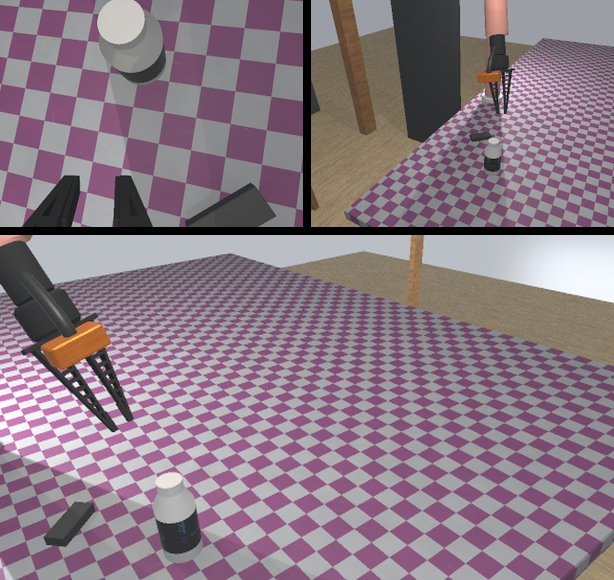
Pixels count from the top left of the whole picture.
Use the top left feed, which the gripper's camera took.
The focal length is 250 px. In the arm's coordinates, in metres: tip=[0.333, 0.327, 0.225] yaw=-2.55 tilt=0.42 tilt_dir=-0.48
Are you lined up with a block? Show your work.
Block: pixel (229, 219)
Spot straight below the gripper: (141, 150)
Gap right in the picture ≈ 0.077 m
Gap up in the picture ≈ -0.054 m
Picture right, in the arm's axes = (cos(yaw), sin(yaw)) = (cos(-2.55), sin(-2.55)) = (-0.830, -0.558)
Picture up, in the arm's axes = (-sin(yaw), cos(yaw)) = (0.558, -0.830)
Move = gap right × picture right + gap up × picture up = 0.077 × (-0.830, -0.558) + (-0.054) × (0.558, -0.830) = (-0.094, 0.002) m
Target = tip + move = (0.333, 0.327) + (-0.094, 0.002) = (0.239, 0.329) m
Length of the move = √((-0.094)² + 0.002²) = 0.094 m
Lined up (within 0.02 m)? 0.094 ≥ 0.02, so no
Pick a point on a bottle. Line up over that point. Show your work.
Bottle: pixel (131, 41)
Spot straight below the gripper: (141, 150)
Gap right in the picture ≈ 0.009 m (measured parallel to the ground, though from here the point appears left of the landing spot)
Gap up in the picture ≈ 0.076 m
Picture right, in the arm's axes = (cos(yaw), sin(yaw)) = (cos(-2.55), sin(-2.55)) = (-0.830, -0.558)
Picture up, in the arm's axes = (-sin(yaw), cos(yaw)) = (0.558, -0.830)
Move = gap right × picture right + gap up × picture up = 0.009 × (-0.830, -0.558) + 0.076 × (0.558, -0.830) = (0.035, -0.068) m
Target = tip + move = (0.333, 0.327) + (0.035, -0.068) = (0.368, 0.259) m
Length of the move = √(0.035² + (-0.068)²) = 0.076 m
Lined up before the move (within 0.02 m)? 0.076 ≥ 0.02, so no
